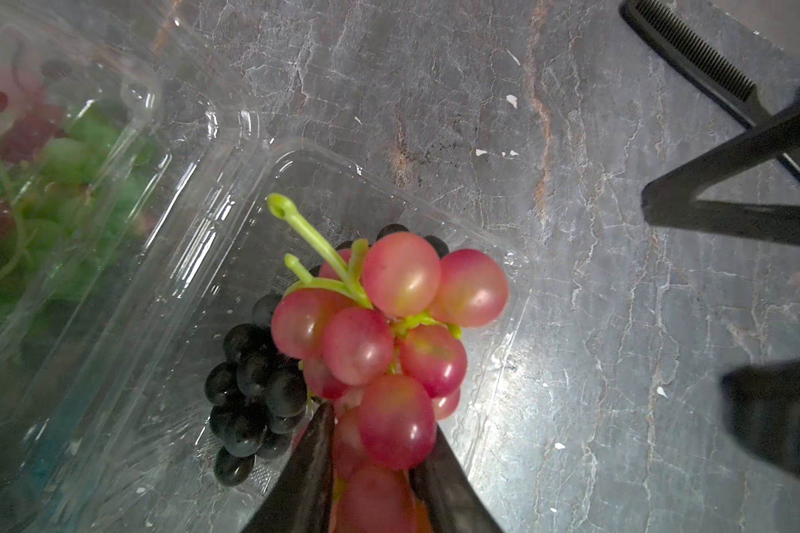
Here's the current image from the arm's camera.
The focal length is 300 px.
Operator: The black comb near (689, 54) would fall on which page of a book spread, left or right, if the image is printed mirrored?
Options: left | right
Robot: left
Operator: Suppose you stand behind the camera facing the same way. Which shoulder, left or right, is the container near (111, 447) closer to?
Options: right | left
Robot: left
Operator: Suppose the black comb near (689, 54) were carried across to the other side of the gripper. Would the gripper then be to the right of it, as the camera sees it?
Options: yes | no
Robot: yes
